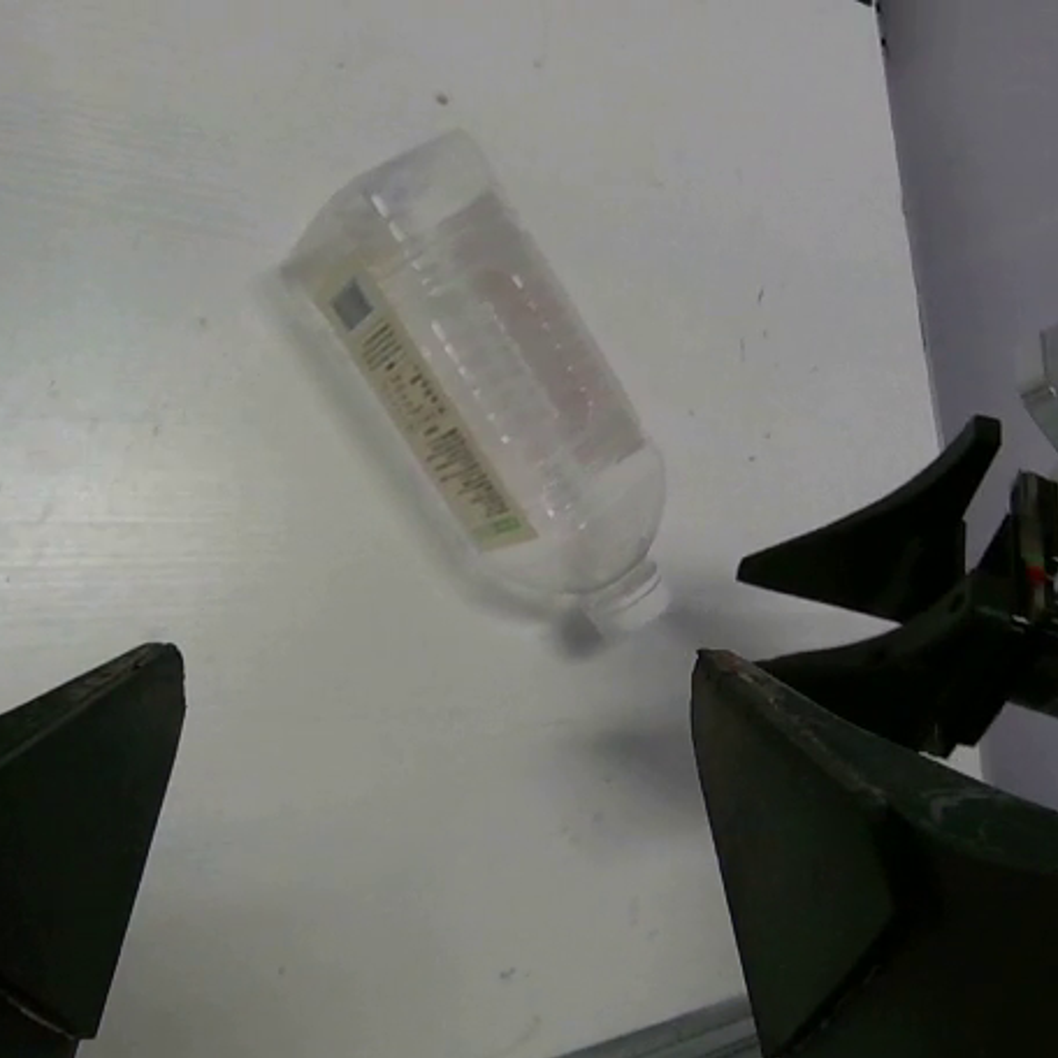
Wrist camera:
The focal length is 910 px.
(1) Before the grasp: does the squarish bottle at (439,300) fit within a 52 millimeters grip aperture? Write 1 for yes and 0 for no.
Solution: 0
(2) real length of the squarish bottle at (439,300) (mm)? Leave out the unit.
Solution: 222
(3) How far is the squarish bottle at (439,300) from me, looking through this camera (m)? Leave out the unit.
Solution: 0.364
